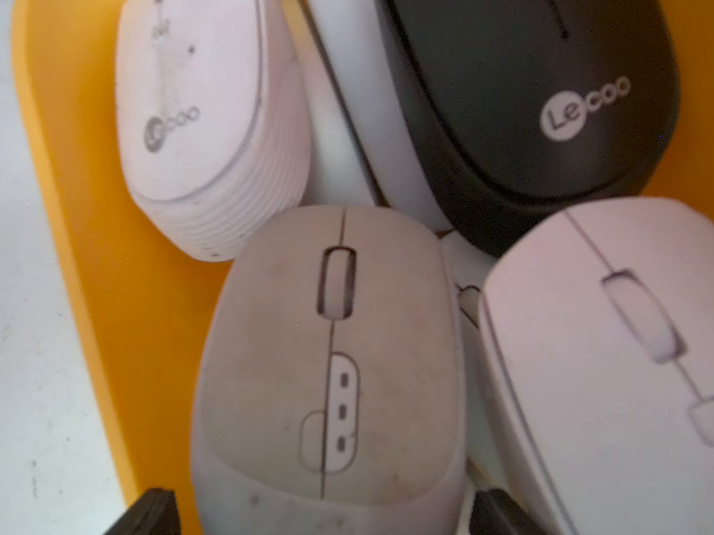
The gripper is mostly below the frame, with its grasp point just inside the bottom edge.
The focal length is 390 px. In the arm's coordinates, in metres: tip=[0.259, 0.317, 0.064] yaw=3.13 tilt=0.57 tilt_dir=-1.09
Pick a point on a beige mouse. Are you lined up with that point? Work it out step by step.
Beige mouse: pixel (330, 395)
Where the gripper would land: (338, 513)
Gap right in the image ≈ 0.002 m
Gap up in the image ≈ 0.029 m
Image right, in the arm's axes = (cos(yaw), sin(yaw)) = (cos(3.13), sin(3.13)) = (-1.000, 0.012)
Image up, in the arm's axes = (-sin(yaw), cos(yaw)) = (-0.012, -1.000)
Move = gap right × image right + gap up × image up = 0.002 × (-1.000, 0.012) + 0.029 × (-0.012, -1.000) = (-0.002, -0.029) m
New position = tip + move = (0.259, 0.317) + (-0.002, -0.029) = (0.257, 0.288) m
Length of the move = √((-0.002)² + (-0.029)²) = 0.029 m
Lined up (within 0.02 m)? 0.029 ≥ 0.02, so no
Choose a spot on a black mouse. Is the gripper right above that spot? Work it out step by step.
Black mouse: pixel (536, 73)
Where the gripper would land: (338, 513)
Gap right in the image ≈ 0.046 m
Gap up in the image ≈ 0.099 m
Image right, in the arm's axes = (cos(yaw), sin(yaw)) = (cos(3.13), sin(3.13)) = (-1.000, 0.012)
Image up, in the arm's axes = (-sin(yaw), cos(yaw)) = (-0.012, -1.000)
Move = gap right × image right + gap up × image up = 0.046 × (-1.000, 0.012) + 0.099 × (-0.012, -1.000) = (-0.047, -0.098) m
New position = tip + move = (0.259, 0.317) + (-0.047, -0.098) = (0.212, 0.219) m
Length of the move = √((-0.047)² + (-0.098)²) = 0.109 m
Lined up (within 0.02 m)? 0.109 ≥ 0.02, so no
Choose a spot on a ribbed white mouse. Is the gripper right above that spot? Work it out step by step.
Ribbed white mouse: pixel (203, 97)
Where the gripper would land: (338, 513)
Gap right in the image ≈ -0.042 m
Gap up in the image ≈ 0.103 m
Image right, in the arm's axes = (cos(yaw), sin(yaw)) = (cos(3.13), sin(3.13)) = (-1.000, 0.012)
Image up, in the arm's axes = (-sin(yaw), cos(yaw)) = (-0.012, -1.000)
Move = gap right × image right + gap up × image up = -0.042 × (-1.000, 0.012) + 0.103 × (-0.012, -1.000) = (0.041, -0.104) m
New position = tip + move = (0.259, 0.317) + (0.041, -0.104) = (0.300, 0.213) m
Length of the move = √(0.041² + (-0.104)²) = 0.112 m
Lined up (within 0.02 m)? 0.112 ≥ 0.02, so no
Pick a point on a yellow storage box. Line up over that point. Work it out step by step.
Yellow storage box: pixel (74, 242)
Where the gripper would land: (338, 513)
Gap right in the image ≈ -0.078 m
Gap up in the image ≈ 0.063 m
Image right, in the arm's axes = (cos(yaw), sin(yaw)) = (cos(3.13), sin(3.13)) = (-1.000, 0.012)
Image up, in the arm's axes = (-sin(yaw), cos(yaw)) = (-0.012, -1.000)
Move = gap right × image right + gap up × image up = -0.078 × (-1.000, 0.012) + 0.063 × (-0.012, -1.000) = (0.077, -0.064) m
New position = tip + move = (0.259, 0.317) + (0.077, -0.064) = (0.336, 0.253) m
Length of the move = √(0.077² + (-0.064)²) = 0.100 m
Lined up already (within 0.02 m)? 0.100 ≥ 0.02, so no
